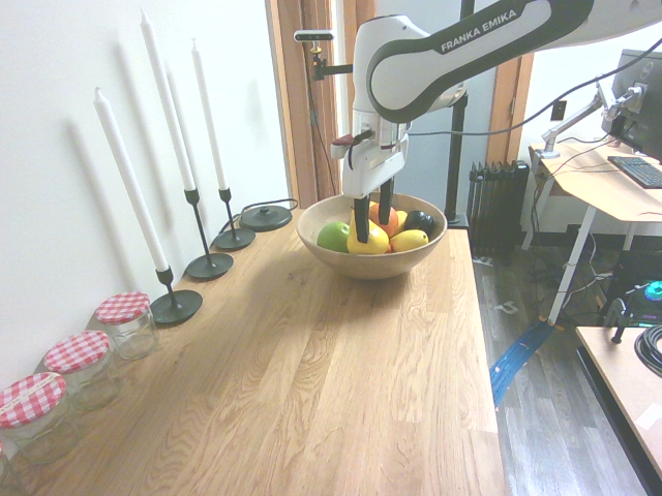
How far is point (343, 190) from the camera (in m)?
0.646
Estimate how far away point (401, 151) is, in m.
0.753
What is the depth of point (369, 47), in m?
0.591
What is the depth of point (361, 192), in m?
0.638
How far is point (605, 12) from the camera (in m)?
0.409
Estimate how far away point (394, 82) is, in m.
0.498
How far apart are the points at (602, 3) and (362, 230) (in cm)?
43.6
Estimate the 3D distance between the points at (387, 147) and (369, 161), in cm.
4.8
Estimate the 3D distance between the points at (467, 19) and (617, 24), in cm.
14.9
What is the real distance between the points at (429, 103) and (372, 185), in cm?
18.9
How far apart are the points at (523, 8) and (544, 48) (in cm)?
5.0
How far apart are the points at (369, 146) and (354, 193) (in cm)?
7.7
